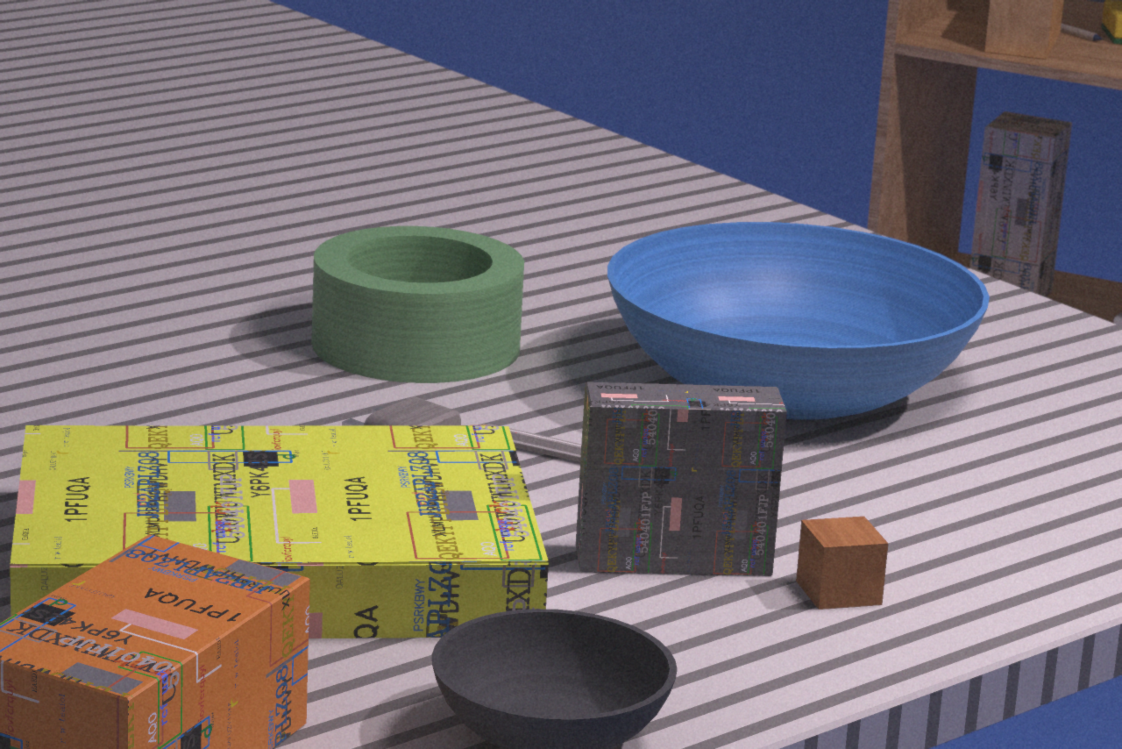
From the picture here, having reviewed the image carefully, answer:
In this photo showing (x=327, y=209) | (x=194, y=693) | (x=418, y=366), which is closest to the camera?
(x=194, y=693)

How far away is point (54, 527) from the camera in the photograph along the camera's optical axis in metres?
1.214

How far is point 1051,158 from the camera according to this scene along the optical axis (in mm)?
3117

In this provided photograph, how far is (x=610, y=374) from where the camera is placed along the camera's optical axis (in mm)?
1510

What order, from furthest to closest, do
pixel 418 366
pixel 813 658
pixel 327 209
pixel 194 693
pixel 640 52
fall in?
pixel 640 52 > pixel 327 209 > pixel 418 366 > pixel 813 658 > pixel 194 693

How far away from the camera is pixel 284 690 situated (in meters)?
1.113

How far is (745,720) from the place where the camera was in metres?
1.158

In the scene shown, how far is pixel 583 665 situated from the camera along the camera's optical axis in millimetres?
1166

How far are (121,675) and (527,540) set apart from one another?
0.804 ft

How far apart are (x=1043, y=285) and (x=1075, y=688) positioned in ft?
6.475

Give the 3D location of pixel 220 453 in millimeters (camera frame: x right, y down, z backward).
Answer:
(-151, 35, -1297)

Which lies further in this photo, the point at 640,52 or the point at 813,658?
the point at 640,52

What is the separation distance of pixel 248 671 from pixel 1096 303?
7.370 ft

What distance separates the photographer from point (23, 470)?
1.268m

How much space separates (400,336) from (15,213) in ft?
1.111

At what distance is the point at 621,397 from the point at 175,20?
0.974 meters

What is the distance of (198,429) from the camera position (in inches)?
52.05

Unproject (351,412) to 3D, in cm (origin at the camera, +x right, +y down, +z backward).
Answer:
(-10.3, 1.9, -144.3)

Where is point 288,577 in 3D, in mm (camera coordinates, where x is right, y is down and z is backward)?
(-103, 77, -1112)

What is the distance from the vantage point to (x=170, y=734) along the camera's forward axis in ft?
3.423

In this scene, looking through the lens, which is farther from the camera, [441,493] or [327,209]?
[327,209]

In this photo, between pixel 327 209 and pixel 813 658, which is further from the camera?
pixel 327 209

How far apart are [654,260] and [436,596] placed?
37.9 centimetres
